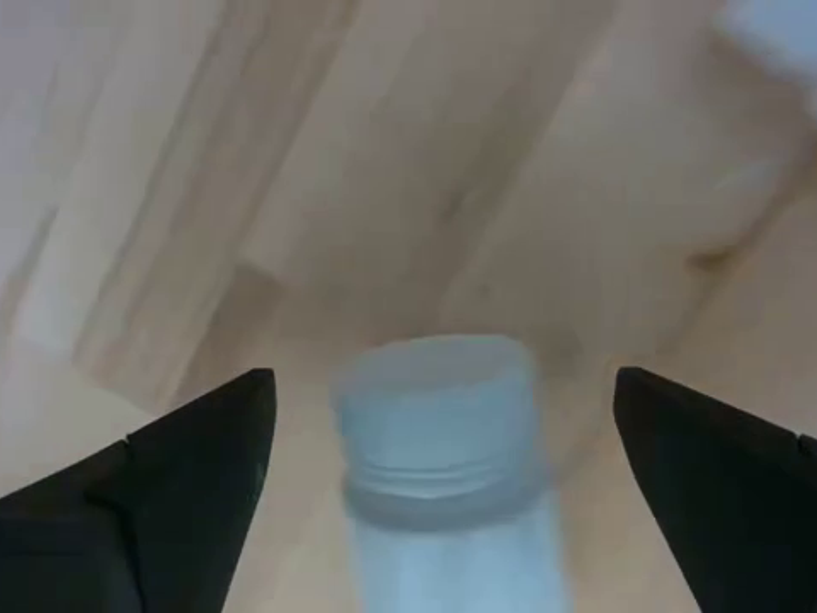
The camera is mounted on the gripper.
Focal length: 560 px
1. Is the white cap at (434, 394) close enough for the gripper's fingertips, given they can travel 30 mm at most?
Yep.
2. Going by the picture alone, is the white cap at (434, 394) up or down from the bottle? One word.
Up.
